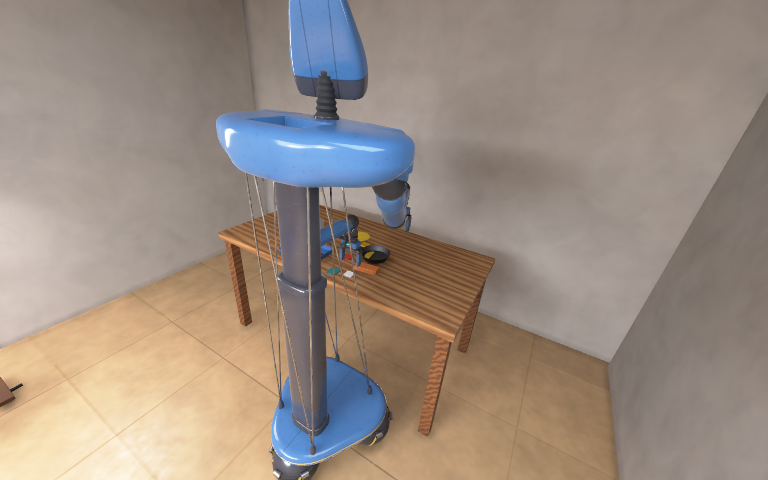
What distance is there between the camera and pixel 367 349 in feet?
7.212

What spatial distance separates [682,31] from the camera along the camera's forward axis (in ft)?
4.876

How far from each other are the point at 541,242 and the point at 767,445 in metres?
1.441

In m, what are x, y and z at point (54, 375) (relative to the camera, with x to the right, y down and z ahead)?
(-2.000, 0.823, 1.848)

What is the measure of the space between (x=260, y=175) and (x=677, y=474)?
1834 millimetres

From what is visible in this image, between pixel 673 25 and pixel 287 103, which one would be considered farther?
pixel 287 103

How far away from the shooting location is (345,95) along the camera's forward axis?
923 mm

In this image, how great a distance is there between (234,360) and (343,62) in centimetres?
196.9

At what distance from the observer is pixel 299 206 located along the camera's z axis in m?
0.899

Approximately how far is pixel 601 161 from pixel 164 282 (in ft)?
11.447

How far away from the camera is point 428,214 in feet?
8.393

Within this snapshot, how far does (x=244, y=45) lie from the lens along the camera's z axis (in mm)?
2794

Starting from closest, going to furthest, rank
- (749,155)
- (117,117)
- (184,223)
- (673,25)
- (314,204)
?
(314,204), (749,155), (673,25), (117,117), (184,223)

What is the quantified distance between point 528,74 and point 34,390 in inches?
136.10

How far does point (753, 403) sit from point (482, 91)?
1904mm

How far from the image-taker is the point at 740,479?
0.900 m

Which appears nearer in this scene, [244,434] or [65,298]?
[244,434]

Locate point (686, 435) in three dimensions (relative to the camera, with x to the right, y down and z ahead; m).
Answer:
(1.176, 0.760, 1.183)

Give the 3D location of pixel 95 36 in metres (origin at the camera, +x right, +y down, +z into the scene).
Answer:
(-1.851, -1.306, 1.953)

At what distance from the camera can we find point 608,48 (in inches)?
64.56

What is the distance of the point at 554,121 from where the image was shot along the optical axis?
1880 millimetres

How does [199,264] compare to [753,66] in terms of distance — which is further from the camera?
[199,264]

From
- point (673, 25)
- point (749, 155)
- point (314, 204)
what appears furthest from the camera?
point (673, 25)
